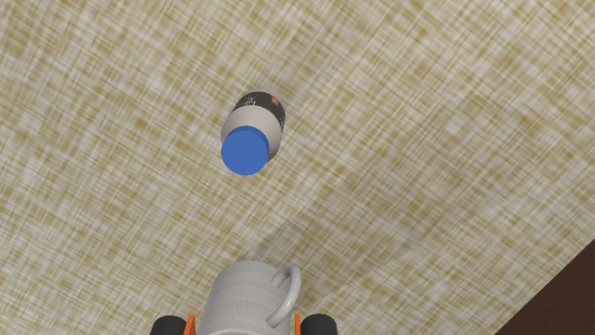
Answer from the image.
### So how far is the bottle located at (253, 131) from the mug located at (251, 300) (mm)? Digits only.
169

### How far does the camera sit from the mug located at (251, 300) (mm)? Digits only.
394

### Give me the direct distance from point (194, 61) to point (420, 111). I need it in mm. Digits only.
197

### what is distance of the bottle located at (253, 131) to the camera
I need it in mm. Digits only.
294

### Can you tell if point (194, 61) is more than 170mm away from the camera? (Y/N)
Y

### how far apart point (296, 127) and point (426, 158)
I need it in mm. Digits only.
120

